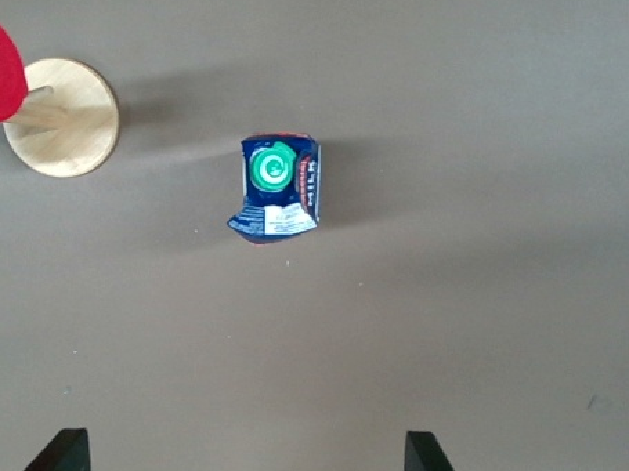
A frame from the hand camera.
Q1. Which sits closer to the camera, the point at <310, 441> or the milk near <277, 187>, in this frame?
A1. the milk near <277, 187>

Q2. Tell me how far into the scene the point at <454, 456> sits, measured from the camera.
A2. 64.8 centimetres

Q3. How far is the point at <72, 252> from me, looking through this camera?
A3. 59.1 centimetres

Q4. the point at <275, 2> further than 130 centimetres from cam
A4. no

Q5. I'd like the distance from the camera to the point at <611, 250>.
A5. 61.4 centimetres

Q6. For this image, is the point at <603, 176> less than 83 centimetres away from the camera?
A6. yes

